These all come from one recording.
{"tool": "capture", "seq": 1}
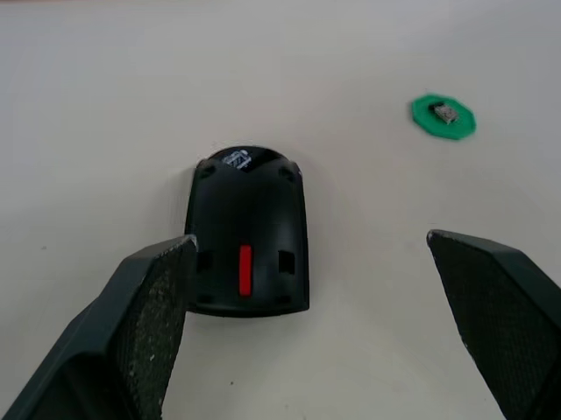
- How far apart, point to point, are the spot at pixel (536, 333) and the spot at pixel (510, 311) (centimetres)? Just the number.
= 0.7
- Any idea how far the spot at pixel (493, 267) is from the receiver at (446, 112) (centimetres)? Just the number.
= 21.4
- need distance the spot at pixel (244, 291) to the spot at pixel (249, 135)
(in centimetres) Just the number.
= 11.9
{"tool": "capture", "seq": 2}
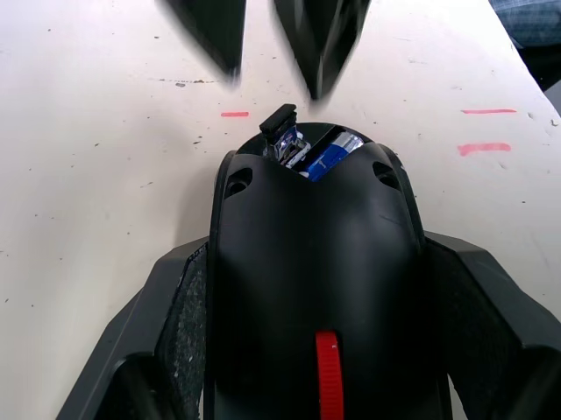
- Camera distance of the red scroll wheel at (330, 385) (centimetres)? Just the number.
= 6.5
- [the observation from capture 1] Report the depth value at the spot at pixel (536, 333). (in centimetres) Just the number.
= 6.1
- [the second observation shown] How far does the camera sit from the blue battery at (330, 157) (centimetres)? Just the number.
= 10.2
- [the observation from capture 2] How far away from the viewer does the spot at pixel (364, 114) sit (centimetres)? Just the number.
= 14.5
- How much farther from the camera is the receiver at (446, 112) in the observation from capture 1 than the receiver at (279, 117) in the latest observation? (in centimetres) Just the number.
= 15.1
